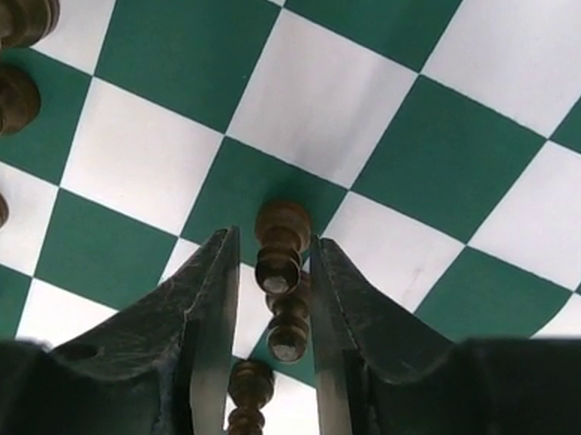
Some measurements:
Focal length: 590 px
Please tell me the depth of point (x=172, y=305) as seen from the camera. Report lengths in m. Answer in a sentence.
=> Point (x=172, y=305) appears at a camera distance of 0.096 m.
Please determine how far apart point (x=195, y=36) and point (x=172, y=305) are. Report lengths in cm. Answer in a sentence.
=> The vector from point (x=195, y=36) to point (x=172, y=305) has a length of 7.3 cm.
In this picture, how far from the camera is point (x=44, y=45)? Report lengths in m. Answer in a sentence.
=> Looking through the camera, point (x=44, y=45) is about 0.143 m away.
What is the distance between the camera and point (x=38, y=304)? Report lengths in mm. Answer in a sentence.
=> Along the camera's viewing axis, point (x=38, y=304) is 190 mm out.
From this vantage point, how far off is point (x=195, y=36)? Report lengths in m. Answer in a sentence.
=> The distance between the lens and point (x=195, y=36) is 0.140 m.
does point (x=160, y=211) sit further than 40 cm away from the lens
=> no
